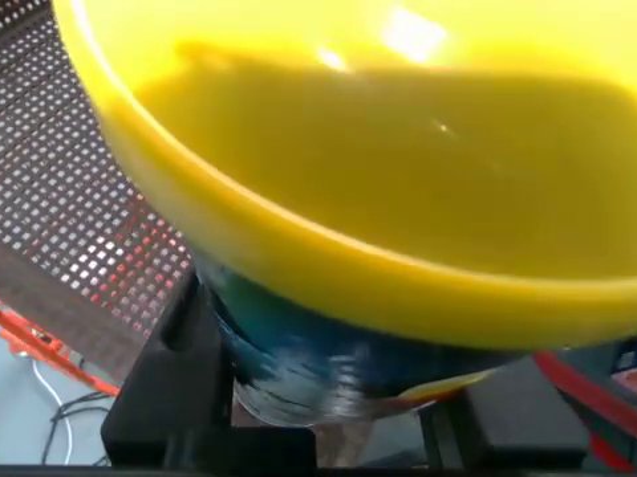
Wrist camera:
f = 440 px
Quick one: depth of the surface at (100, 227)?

14.5 in

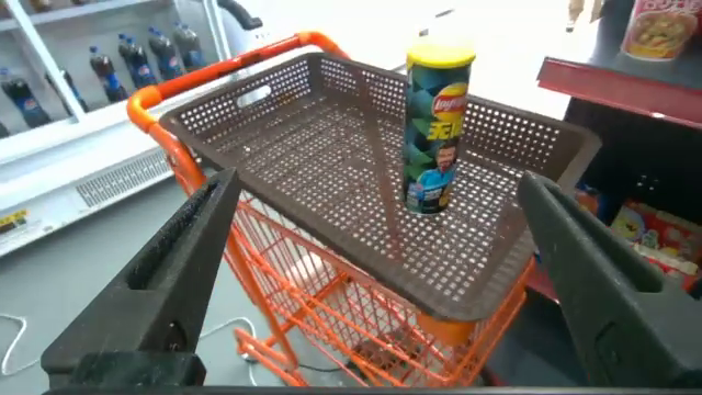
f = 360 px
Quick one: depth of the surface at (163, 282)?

3.2 in

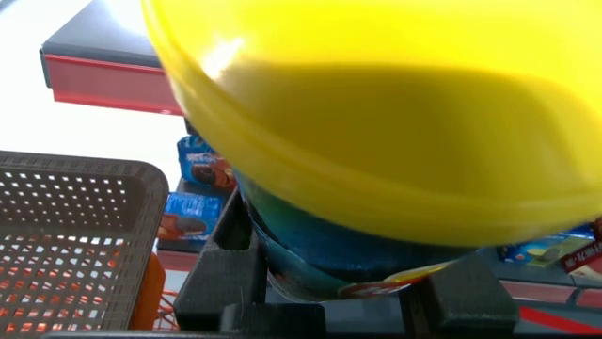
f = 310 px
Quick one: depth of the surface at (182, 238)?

20.8 in

